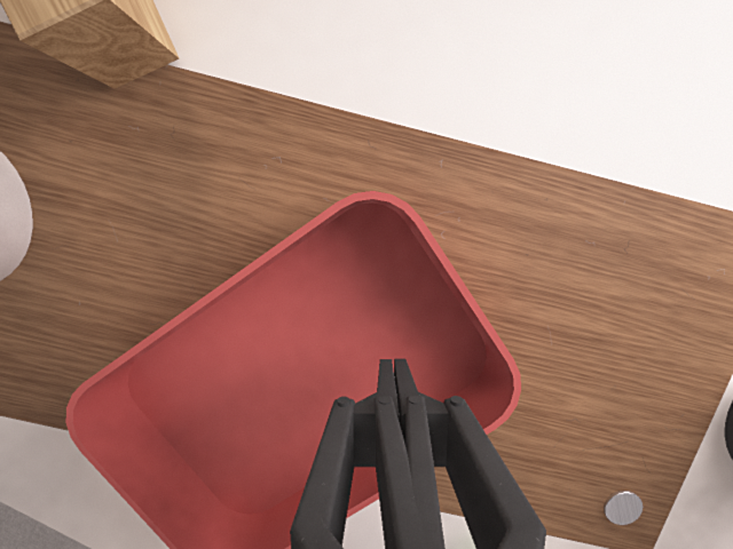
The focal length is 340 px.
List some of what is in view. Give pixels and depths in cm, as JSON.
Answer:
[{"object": "coin", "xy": [623, 507], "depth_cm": 20.9}, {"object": "tray", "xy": [280, 372], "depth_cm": 19.5}]

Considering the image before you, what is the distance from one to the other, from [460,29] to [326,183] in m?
0.101

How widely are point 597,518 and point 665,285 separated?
0.152 meters

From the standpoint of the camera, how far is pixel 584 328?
193mm

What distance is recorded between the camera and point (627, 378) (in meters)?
0.197

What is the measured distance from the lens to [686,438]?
0.668 feet

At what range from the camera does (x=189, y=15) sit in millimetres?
167

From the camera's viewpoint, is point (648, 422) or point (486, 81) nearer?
point (486, 81)

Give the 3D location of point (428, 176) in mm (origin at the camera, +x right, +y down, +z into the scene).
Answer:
(33, -52, 179)

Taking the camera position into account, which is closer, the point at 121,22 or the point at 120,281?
the point at 121,22

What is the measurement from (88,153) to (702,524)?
42.5 cm

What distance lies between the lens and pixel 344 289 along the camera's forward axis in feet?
0.611

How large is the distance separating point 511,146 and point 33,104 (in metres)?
0.249

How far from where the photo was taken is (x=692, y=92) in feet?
0.565

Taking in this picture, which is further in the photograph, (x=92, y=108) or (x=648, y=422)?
(x=648, y=422)

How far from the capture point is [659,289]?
7.43 inches

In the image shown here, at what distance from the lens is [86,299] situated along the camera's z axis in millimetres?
191

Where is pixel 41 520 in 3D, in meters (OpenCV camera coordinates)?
(-0.208, 0.158, 0.216)
